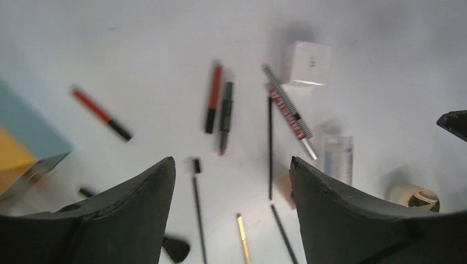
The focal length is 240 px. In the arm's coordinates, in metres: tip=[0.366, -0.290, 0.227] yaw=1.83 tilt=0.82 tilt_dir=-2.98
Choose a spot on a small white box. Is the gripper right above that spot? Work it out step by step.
Small white box: pixel (307, 59)
Spot straight below the gripper: (220, 135)
Error right in the picture ≈ 0.119 m
Error up in the picture ≈ 0.107 m
Picture right, in the arm's axes = (cos(yaw), sin(yaw)) = (cos(1.83), sin(1.83)) = (-0.256, 0.967)
Picture up, in the arm's axes = (-sin(yaw), cos(yaw)) = (-0.967, -0.256)
Move = error right · picture right + error up · picture up = 0.119 · (-0.256, 0.967) + 0.107 · (-0.967, -0.256) = (-0.134, 0.088) m
New position = tip + move = (0.366, -0.290) + (-0.134, 0.088) = (0.232, -0.202) m
Distance to move = √((-0.134)² + 0.088²) = 0.160 m
Lined up (within 0.02 m)? 0.160 ≥ 0.02, so no
